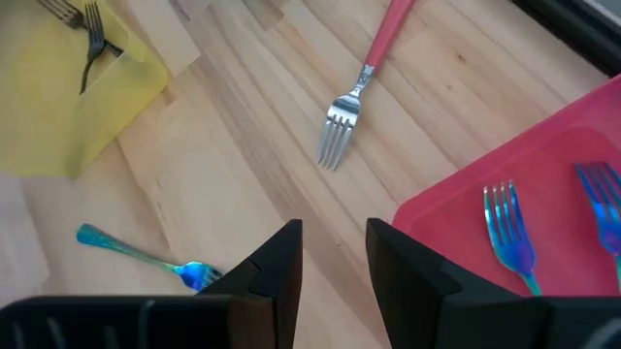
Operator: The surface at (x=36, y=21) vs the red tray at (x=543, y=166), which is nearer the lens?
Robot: The red tray at (x=543, y=166)
